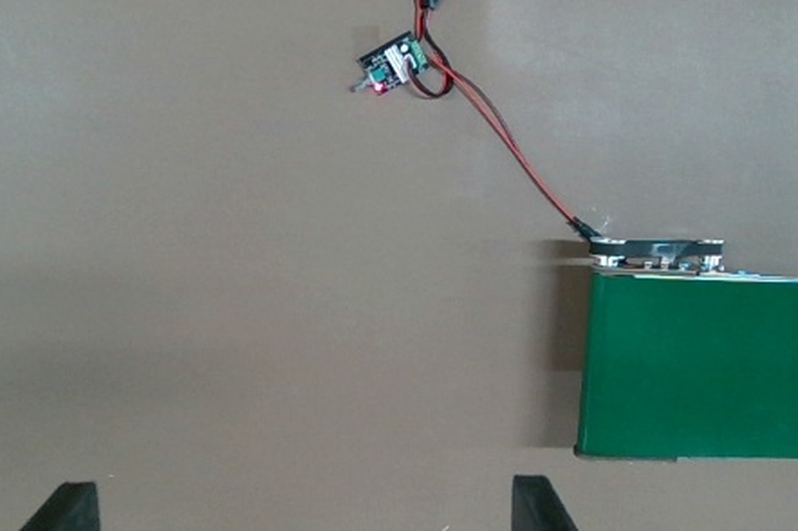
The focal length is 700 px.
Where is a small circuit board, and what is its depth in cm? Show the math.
Pixel: (398, 60)
Endpoints: (354, 86), (421, 48)
Size in pixels = sqrt((421 - 354)^2 + (86 - 48)^2) = 77 px
Actual size: about 6.4 cm
Depth = focal length * actual size / size in pixels = 700 * 6.4 / 77 = 58.2 cm
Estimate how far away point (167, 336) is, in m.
0.608
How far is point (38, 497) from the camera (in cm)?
61.9
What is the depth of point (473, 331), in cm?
62.0
